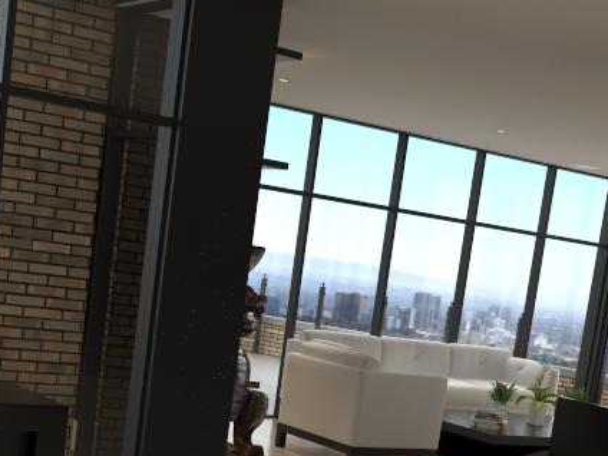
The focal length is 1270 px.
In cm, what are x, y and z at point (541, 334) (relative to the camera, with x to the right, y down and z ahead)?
(251, 112, 1340)

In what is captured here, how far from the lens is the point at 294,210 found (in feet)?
37.9

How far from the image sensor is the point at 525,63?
758cm

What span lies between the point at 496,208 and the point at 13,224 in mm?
7727

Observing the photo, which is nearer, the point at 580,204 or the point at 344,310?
the point at 344,310

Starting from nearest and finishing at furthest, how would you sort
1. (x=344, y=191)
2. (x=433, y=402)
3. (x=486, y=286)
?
(x=433, y=402) < (x=344, y=191) < (x=486, y=286)

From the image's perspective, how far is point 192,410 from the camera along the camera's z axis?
6.37 metres

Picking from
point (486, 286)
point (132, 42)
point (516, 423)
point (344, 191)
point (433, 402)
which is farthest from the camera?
point (486, 286)

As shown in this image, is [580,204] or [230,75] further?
[580,204]

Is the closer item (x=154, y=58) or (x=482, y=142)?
(x=154, y=58)

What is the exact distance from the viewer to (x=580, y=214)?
44.6 ft

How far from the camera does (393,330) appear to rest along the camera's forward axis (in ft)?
40.3

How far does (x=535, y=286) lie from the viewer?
13.2 metres

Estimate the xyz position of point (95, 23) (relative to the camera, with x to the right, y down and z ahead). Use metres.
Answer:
(-0.96, -0.91, 6.10)

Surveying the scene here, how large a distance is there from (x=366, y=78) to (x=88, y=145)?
3.34 metres

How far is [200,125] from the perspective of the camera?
6.32 m

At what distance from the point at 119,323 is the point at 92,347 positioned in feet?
0.60

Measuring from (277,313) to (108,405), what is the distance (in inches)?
210

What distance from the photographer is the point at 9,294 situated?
591 centimetres

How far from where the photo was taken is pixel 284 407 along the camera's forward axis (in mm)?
9714

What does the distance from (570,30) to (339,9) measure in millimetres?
1170

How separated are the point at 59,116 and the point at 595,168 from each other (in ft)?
26.4

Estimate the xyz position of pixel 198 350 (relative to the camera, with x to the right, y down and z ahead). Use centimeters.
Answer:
(-53, 61, 637)
